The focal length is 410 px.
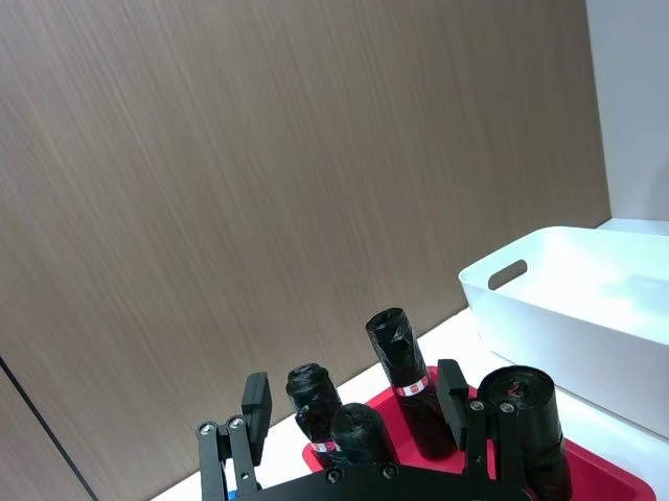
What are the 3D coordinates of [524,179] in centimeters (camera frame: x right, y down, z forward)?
(33.3, -11.7, 72.8)

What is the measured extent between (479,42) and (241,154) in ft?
1.39

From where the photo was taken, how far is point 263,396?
17.0 cm

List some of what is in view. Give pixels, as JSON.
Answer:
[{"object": "white box", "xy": [543, 304]}]

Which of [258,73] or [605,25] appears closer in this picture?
[258,73]

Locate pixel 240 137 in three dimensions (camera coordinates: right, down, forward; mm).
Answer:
(-118, -133, 509)

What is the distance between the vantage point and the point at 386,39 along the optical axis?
1.893 ft

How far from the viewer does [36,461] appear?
0.45 metres

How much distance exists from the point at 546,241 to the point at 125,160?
1.920 ft

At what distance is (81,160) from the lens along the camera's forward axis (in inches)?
17.38

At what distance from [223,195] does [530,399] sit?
0.40 meters

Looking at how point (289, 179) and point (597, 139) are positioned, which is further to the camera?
point (597, 139)

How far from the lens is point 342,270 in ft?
1.95

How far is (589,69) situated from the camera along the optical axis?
76.5 cm

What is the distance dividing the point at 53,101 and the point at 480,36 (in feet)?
1.95

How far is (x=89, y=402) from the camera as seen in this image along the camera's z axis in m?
0.47

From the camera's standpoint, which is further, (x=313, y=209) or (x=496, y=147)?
(x=496, y=147)

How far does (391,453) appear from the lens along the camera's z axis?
0.960ft
